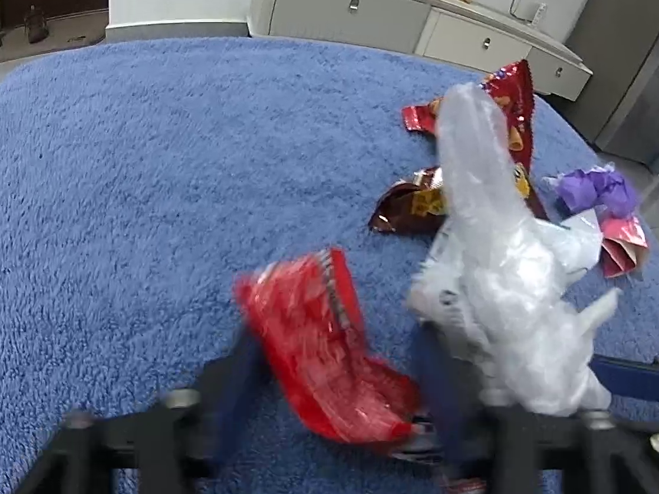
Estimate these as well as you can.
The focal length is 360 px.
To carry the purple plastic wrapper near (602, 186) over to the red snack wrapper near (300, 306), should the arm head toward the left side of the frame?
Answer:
Yes
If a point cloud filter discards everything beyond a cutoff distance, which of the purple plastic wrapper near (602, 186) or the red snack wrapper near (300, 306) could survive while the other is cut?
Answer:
The red snack wrapper
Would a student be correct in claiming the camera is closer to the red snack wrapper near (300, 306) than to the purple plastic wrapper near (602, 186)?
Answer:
Yes
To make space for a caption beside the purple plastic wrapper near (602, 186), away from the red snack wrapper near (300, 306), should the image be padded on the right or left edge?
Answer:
Right
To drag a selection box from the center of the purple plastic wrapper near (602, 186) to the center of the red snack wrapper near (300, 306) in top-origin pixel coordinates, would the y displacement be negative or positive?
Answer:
Positive
